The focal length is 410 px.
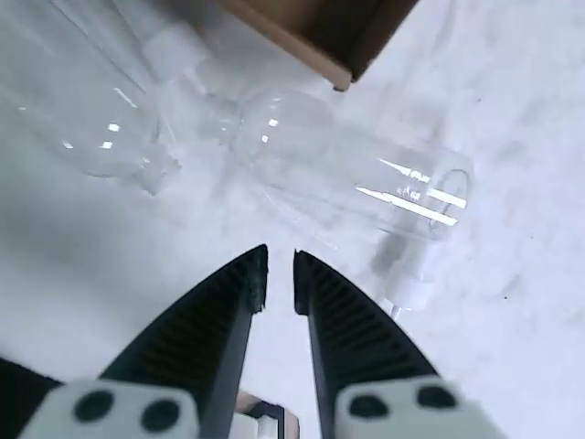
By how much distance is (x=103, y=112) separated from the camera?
188mm

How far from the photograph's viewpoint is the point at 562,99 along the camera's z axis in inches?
7.42

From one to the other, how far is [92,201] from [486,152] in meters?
0.193

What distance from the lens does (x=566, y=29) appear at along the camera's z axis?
0.179 m

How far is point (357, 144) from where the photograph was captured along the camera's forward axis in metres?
0.195

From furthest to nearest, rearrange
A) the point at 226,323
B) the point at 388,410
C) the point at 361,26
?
the point at 361,26
the point at 226,323
the point at 388,410

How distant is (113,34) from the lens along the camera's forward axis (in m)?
0.178

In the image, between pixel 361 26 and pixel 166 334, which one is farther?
pixel 361 26

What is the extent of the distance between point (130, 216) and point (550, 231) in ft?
0.697

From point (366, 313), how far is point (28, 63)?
182mm

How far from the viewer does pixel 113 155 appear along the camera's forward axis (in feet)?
0.643

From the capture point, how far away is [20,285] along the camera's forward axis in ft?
0.728

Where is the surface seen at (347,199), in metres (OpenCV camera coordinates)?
(0.024, -0.010, 0.204)

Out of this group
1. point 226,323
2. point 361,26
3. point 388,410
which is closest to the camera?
point 388,410

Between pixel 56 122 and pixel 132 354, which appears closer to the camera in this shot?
pixel 132 354

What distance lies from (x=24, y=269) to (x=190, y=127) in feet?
0.394

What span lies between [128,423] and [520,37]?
20.2 cm

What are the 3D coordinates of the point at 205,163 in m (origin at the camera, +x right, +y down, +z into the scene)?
(-0.046, -0.027, 0.198)

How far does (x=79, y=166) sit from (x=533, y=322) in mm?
249

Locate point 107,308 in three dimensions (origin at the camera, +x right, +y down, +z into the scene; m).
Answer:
(-0.106, 0.049, 0.227)

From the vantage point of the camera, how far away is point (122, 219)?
0.682ft

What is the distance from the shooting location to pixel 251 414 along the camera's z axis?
0.843ft
